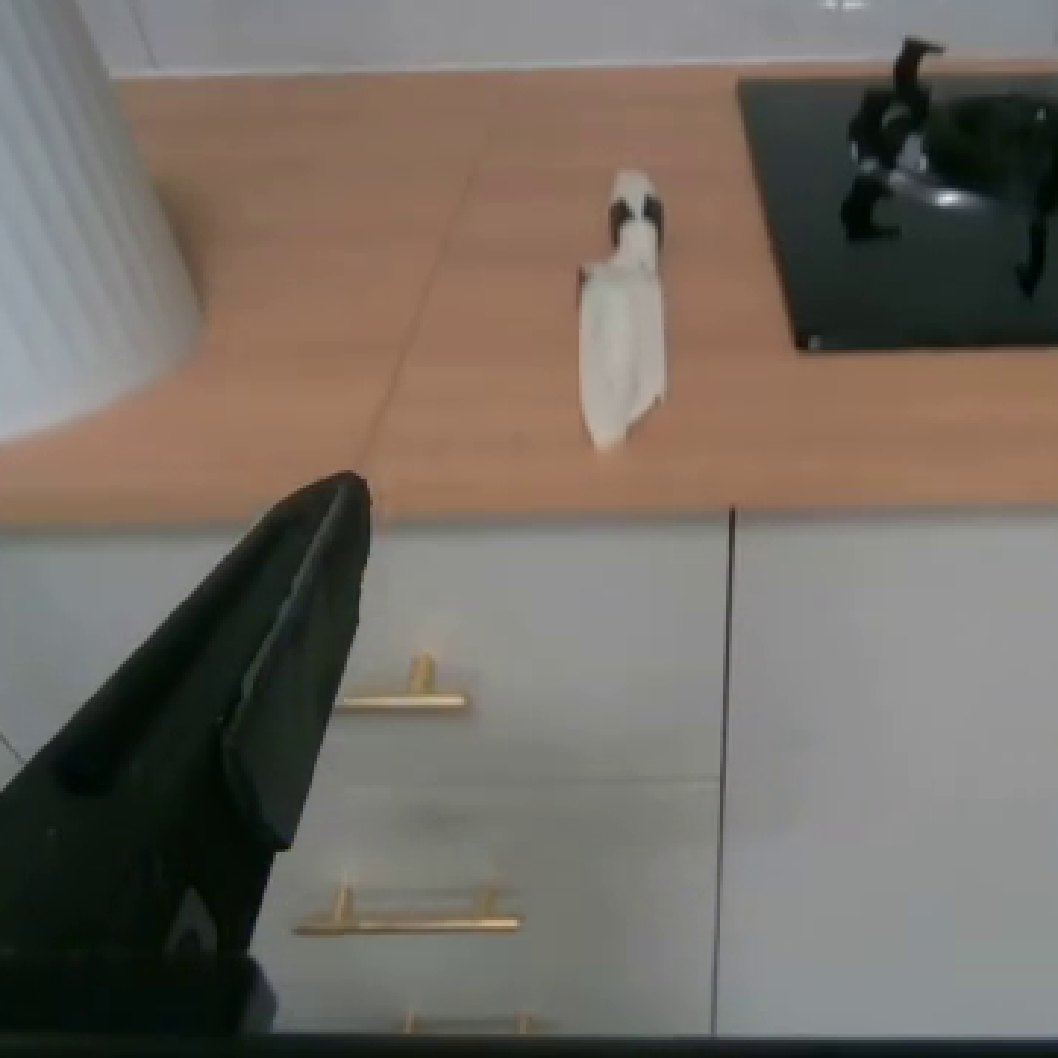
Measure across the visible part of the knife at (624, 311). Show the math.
Physical size ~ 4.3 cm
Edge pixels: (577, 311), (665, 311)
Apparent size = 665 - 577 = 88 px
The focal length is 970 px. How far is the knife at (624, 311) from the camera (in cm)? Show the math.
Distance from the camera = focal length * physical size / apparent size = 970 * 4.3 / 88 = 47.4 cm
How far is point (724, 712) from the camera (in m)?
0.538
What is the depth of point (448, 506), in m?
0.400
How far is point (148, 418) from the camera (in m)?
0.425
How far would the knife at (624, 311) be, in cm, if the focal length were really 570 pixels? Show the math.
Distance from the camera = focal length * physical size / apparent size = 570 * 4.3 / 88 = 27.9 cm
